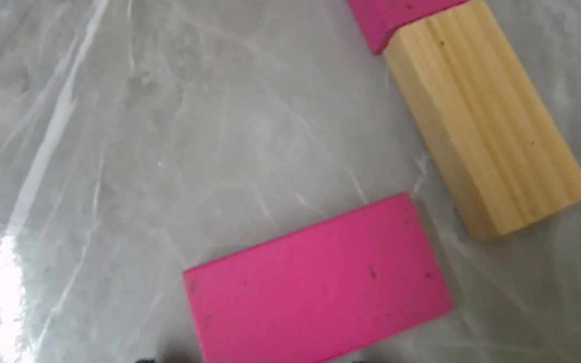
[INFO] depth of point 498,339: 0.112 meters.
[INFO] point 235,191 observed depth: 0.111 meters.
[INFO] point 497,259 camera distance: 0.116 meters.
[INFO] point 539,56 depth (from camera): 0.133 meters.
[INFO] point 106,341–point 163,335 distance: 0.015 meters.
